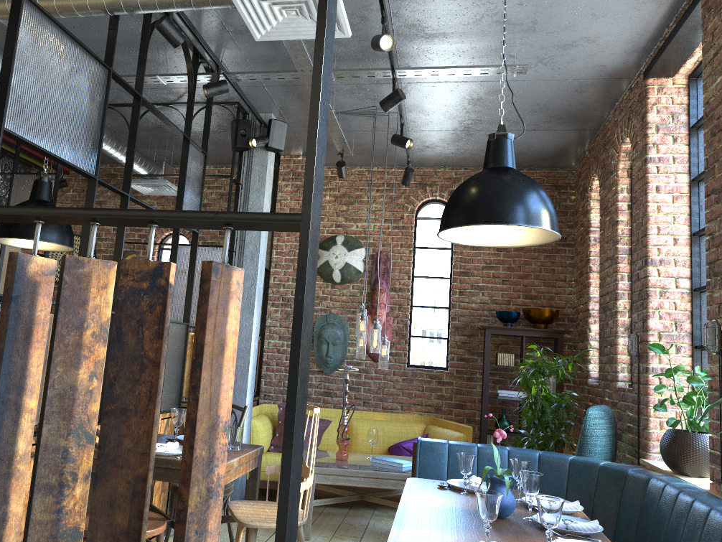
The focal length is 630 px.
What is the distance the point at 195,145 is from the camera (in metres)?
4.36

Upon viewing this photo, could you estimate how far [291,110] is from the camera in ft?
17.6

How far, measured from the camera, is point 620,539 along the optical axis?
3.34 metres

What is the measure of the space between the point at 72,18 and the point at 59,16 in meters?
0.88

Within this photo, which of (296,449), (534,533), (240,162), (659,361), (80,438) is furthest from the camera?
(240,162)

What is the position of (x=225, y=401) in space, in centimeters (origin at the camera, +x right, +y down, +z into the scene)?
(-14, 14, 66)

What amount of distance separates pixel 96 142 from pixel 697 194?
3.56 metres

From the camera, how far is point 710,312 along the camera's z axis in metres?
3.10

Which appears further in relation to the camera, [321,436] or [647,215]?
[321,436]

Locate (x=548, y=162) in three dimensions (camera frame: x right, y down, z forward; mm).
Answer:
(1841, -1074, 6441)

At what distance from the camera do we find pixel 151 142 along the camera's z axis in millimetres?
6382

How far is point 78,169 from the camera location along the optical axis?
295 cm

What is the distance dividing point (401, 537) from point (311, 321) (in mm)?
1891

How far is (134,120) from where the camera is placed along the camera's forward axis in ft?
11.5

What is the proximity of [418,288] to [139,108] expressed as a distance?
3867 millimetres

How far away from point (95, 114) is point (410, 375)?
426 cm

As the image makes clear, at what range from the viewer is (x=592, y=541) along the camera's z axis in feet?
8.33

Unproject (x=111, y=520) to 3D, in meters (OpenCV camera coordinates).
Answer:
(-0.26, 0.26, 0.64)

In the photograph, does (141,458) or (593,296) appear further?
(593,296)

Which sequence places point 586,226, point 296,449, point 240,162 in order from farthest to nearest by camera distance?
1. point 586,226
2. point 240,162
3. point 296,449

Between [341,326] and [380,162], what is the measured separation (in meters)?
1.77

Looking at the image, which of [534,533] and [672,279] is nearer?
[534,533]

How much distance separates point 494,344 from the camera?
6427mm
